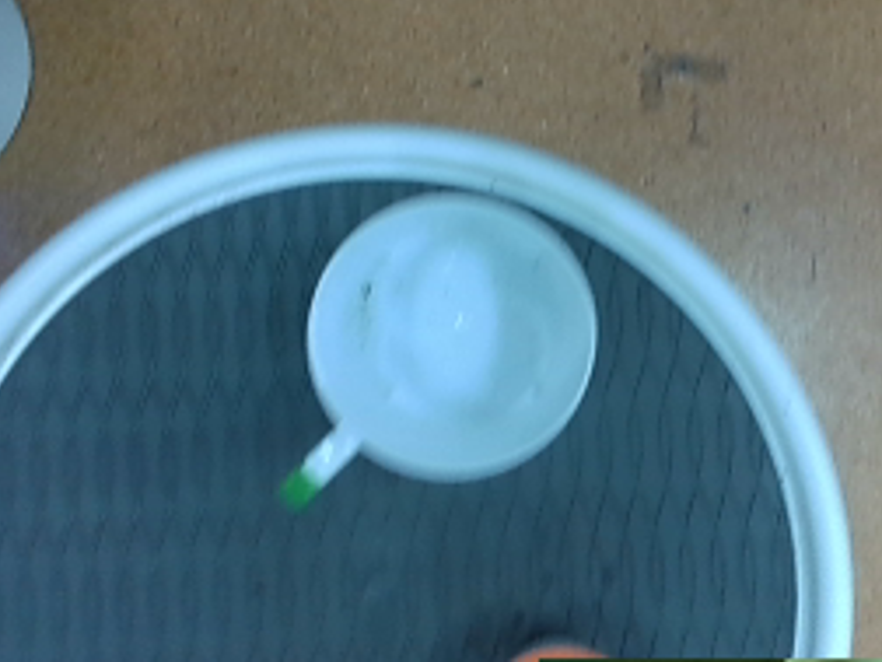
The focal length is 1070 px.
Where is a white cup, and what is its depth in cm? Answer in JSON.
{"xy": [453, 334], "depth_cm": 33.8}
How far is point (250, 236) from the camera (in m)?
0.349
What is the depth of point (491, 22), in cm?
54.0
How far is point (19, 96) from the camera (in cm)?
51.7
